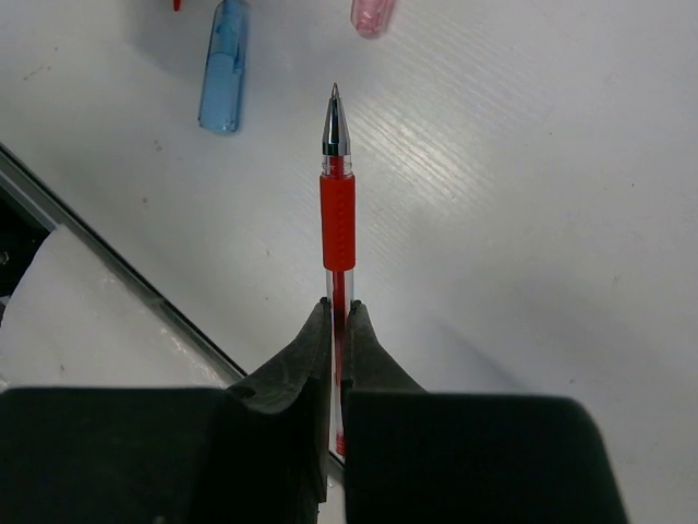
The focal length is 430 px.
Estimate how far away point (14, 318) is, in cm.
33.9
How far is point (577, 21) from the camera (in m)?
0.229
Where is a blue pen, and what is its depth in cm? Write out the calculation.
Pixel: (221, 93)
Endpoints: (206, 63), (244, 68)
Apparent size = √((244 - 206)² + (68 - 63)²) = 38 px
Real size ≈ 2.5 cm
Distance = focal length × real size / apparent size = 430 × 2.5 / 38 = 28.3 cm
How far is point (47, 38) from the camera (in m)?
0.321
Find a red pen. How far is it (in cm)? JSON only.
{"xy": [338, 182], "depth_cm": 12.2}
